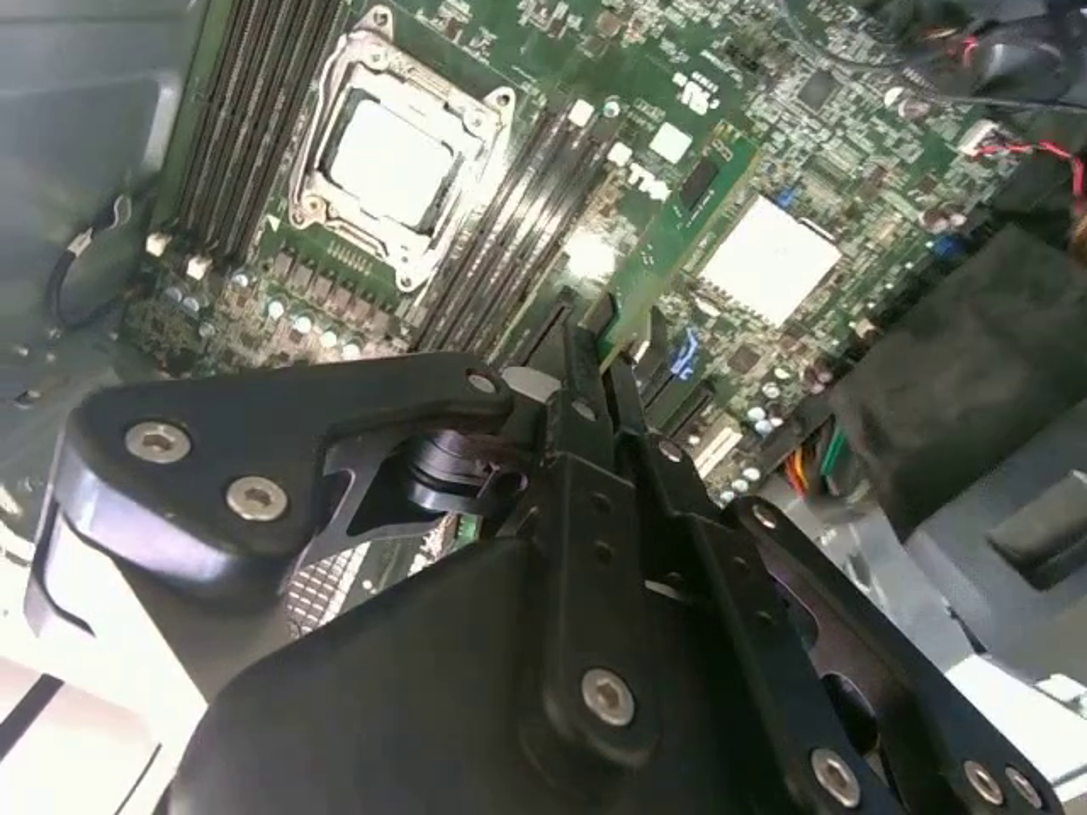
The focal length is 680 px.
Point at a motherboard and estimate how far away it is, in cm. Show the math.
Position in the image: (401, 177)
Edge pixels: (179, 121), (906, 286)
Size in the image = √((906 - 179)² + (286 - 121)²) = 745 px
True size ≈ 32.5 cm
Distance = focal length × true size / size in the image = 680 × 32.5 / 745 = 29.7 cm
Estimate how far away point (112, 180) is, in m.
0.282
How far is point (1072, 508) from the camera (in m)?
0.191
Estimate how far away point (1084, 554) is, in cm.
18.8
